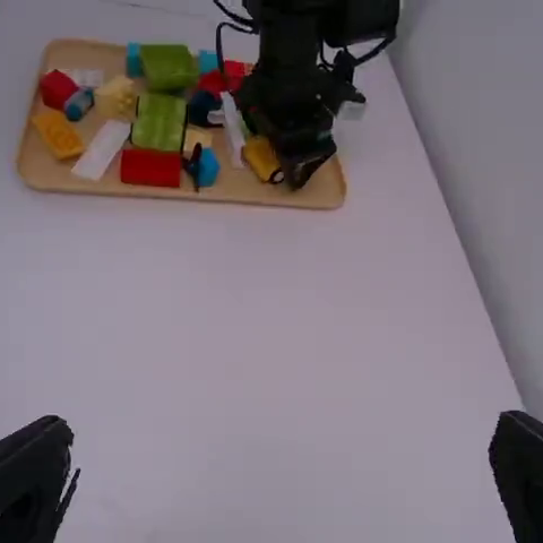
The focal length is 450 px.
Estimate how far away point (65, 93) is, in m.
0.517
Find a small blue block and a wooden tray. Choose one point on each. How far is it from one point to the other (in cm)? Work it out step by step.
Small blue block: at (207, 163), depth ≈ 49.6 cm
Wooden tray: at (46, 174), depth ≈ 47.2 cm
Offset across the image ≈ 17.0 cm
Depth offset = 49.6 − 47.2 = 2.4 cm
Straight-line distance = √(offset across the image² + depth offset²) = √(17.0² + 2.4²) = 17.2 cm
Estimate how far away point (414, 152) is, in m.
0.658
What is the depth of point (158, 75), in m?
0.546
